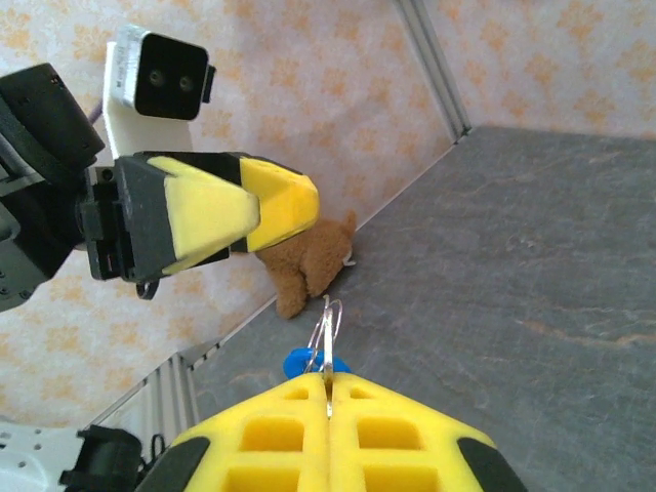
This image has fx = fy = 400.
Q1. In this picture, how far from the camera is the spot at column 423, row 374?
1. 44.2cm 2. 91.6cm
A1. 1. 44.2cm

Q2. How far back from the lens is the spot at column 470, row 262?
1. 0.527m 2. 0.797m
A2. 1. 0.527m

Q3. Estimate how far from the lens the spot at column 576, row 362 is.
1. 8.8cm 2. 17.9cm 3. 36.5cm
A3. 3. 36.5cm

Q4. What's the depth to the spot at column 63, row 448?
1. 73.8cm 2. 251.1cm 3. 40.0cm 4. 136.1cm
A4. 3. 40.0cm

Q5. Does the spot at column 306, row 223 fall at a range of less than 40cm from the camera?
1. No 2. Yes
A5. 2. Yes

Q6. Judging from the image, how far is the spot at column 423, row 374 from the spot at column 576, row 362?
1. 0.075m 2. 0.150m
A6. 2. 0.150m

